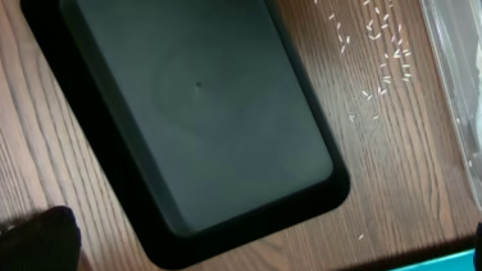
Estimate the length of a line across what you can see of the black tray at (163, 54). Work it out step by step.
Physical size ≈ 19.1 cm
Edges: (85, 132), (290, 41)
Size in pixels = sqrt((290 - 85)^2 + (132 - 41)^2) = 224 px
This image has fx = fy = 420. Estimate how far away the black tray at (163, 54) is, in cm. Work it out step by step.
Distance = focal length * physical size / size in pixels = 420 * 19.1 / 224 = 35.8 cm
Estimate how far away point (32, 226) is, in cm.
8.0
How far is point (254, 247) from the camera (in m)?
0.398
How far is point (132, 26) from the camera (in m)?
0.366
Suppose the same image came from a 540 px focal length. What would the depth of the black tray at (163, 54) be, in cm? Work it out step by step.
Distance = focal length * physical size / size in pixels = 540 * 19.1 / 224 = 46.0 cm
